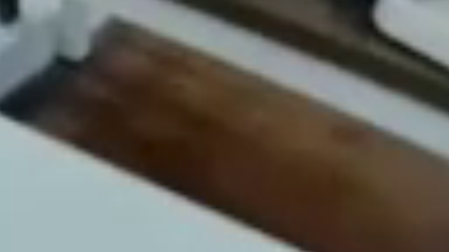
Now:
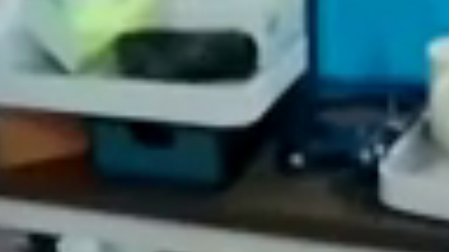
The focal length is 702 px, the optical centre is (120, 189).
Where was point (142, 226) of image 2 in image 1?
out of view
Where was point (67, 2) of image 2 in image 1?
out of view
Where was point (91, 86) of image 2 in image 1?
out of view
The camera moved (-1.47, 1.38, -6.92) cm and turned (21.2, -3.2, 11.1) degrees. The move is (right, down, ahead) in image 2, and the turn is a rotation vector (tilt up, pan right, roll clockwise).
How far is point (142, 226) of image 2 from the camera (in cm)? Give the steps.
In image 1: out of view, so can't triangulate
Estimated depth ≈ 66.1 cm
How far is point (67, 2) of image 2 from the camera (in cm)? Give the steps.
In image 1: out of view, so can't triangulate
Estimated depth ≈ 66.4 cm
